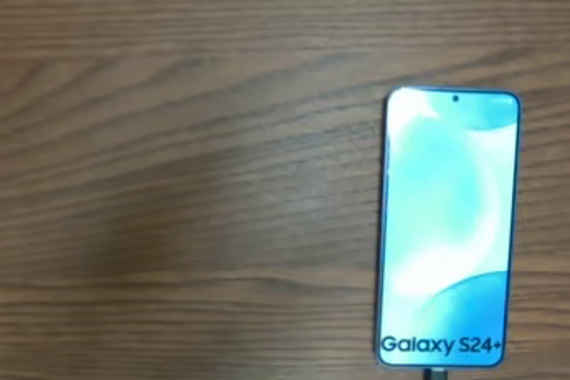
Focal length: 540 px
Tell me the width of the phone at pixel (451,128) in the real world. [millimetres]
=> 75 mm.
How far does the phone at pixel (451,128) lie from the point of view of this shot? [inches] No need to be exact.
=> 12 in.
